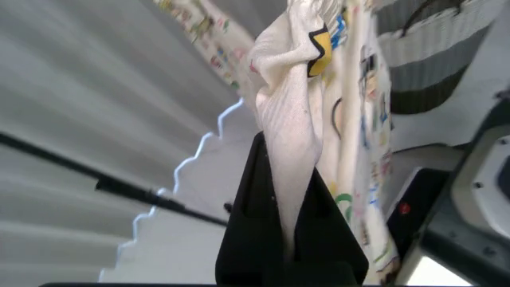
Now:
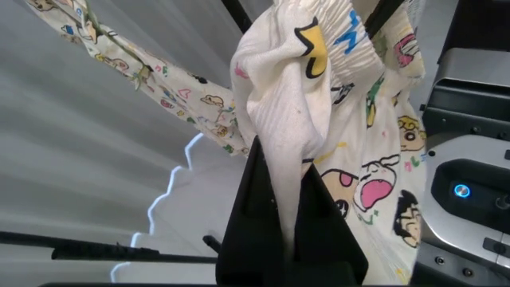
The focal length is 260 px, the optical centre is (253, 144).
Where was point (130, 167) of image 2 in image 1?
[165, 126]
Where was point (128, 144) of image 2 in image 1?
[167, 103]
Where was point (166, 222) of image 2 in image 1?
[190, 183]
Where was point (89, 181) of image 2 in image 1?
[127, 132]
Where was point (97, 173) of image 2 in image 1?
[135, 125]
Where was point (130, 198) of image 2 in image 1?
[160, 155]
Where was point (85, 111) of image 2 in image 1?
[133, 63]
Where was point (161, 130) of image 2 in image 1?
[199, 95]
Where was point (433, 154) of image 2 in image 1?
[503, 144]
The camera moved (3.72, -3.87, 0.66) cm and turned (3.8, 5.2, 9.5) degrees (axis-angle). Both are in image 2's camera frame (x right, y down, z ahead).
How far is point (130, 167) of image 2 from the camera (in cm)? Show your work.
In image 1: (165, 126)
Lens distortion: small
Without the rotation = (165, 126) rotated by (-3.8, -5.2, -9.5) degrees = (138, 160)
Parallax in x = 138 - 130 = 8 px, too small to triangulate
Depth by eye ≈ 128.6 cm
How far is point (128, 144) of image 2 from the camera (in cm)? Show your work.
In image 1: (167, 103)
Lens distortion: small
Without the rotation = (167, 103) rotated by (-3.8, -5.2, -9.5) degrees = (136, 136)
Parallax in x = 136 - 128 = 8 px, too small to triangulate
Depth by eye ≈ 123.2 cm
